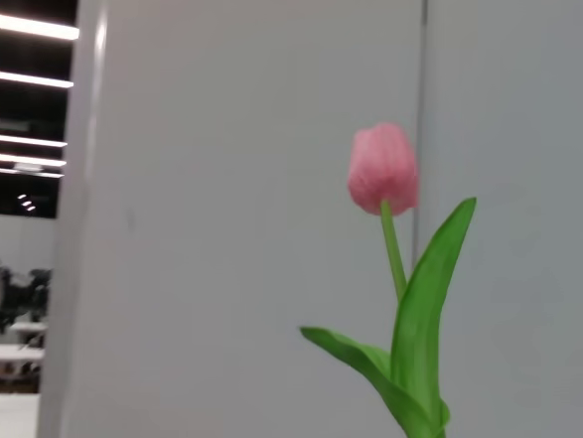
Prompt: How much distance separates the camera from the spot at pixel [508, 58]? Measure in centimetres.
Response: Close to 63.6 cm.

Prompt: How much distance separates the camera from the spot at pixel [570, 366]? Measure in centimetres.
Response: Close to 52.8 cm.

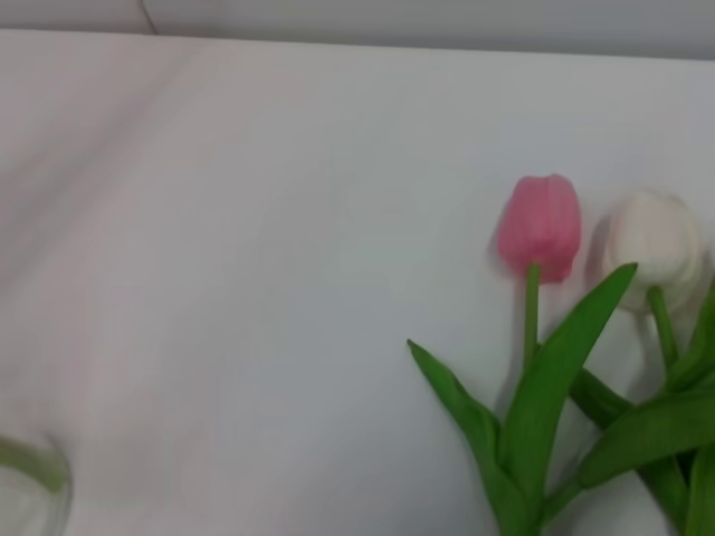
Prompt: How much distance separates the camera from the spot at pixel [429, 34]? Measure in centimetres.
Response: Close to 44.4 cm.

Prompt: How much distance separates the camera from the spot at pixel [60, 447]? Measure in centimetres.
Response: Close to 31.6 cm.

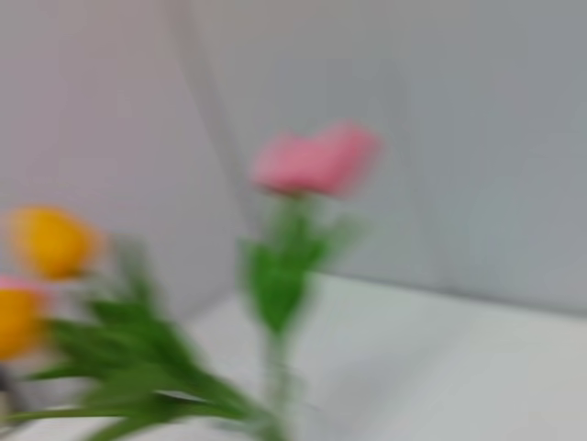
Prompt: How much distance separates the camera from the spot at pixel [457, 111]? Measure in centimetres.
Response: Close to 56.7 cm.

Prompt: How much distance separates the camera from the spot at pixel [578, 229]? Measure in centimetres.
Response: Close to 52.3 cm.

